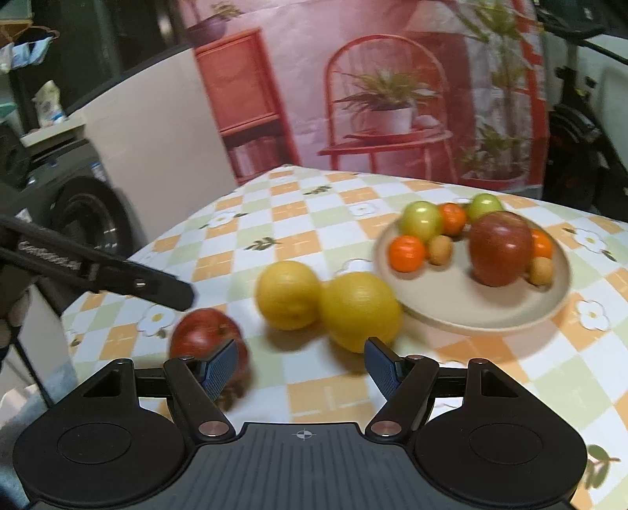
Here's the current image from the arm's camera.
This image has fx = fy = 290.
Need the farther of the lemons at x=359, y=310 and the washing machine at x=79, y=204 from the camera.
washing machine
How far does the camera sit from the point at x=415, y=83 (centimeters)? Leave out the unit.
71.8
Tell me how far into the scene the point at x=132, y=121 sits, measured from the camera. In centimeters, please. Leave out the unit.
97.8
What's the camera depth reading for the point at x=204, y=106 (centimeters)? Leave out the unit.
100.5
